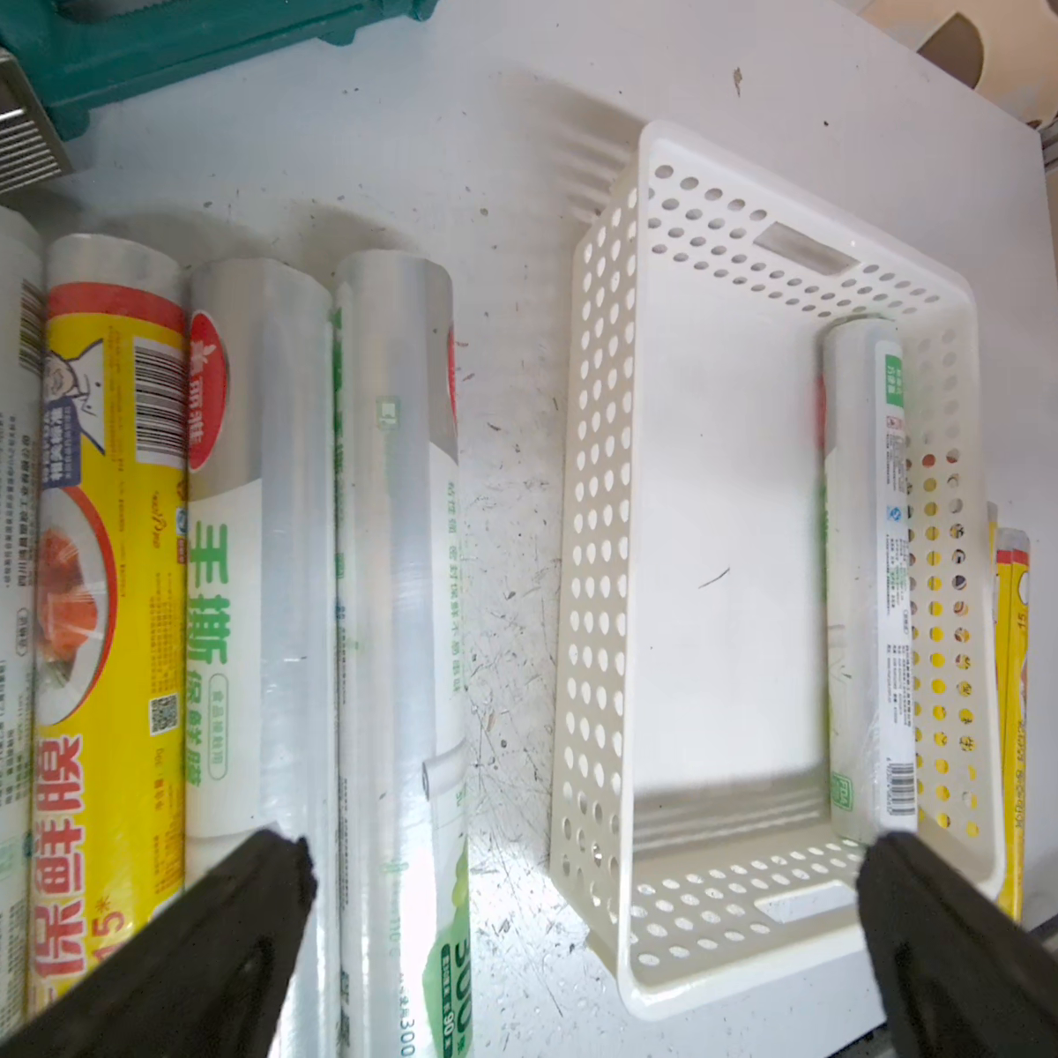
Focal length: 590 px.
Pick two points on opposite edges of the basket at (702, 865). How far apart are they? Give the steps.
True size ≈ 33.7 cm
Edge pixels: (772, 979), (803, 193)
Size in pixels = √((803 − 772)² + (979 − 193)²) = 787 px
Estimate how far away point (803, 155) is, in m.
0.431
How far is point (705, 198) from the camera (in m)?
0.291
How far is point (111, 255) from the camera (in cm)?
19.4
